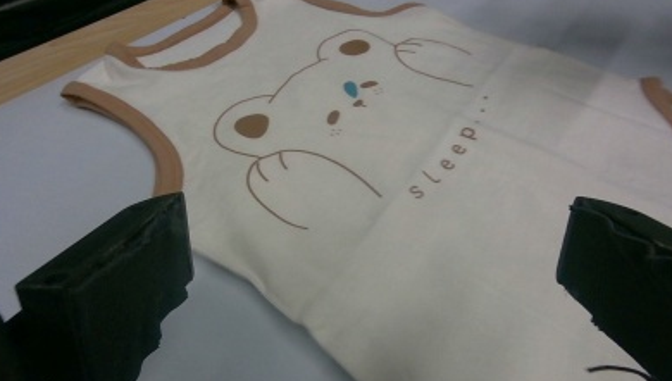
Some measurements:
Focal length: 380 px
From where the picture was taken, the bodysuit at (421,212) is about 19.1 centimetres away.
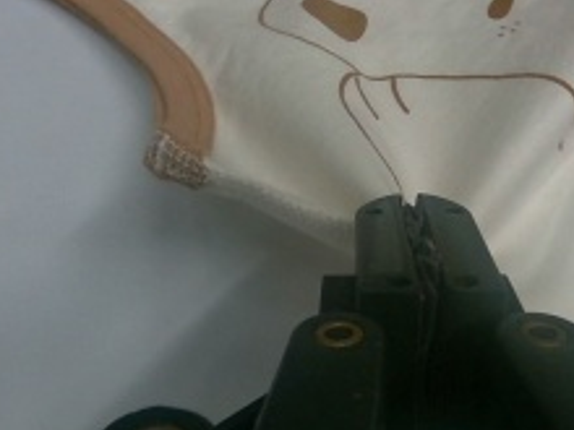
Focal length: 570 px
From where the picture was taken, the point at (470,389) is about 7.8 centimetres away.
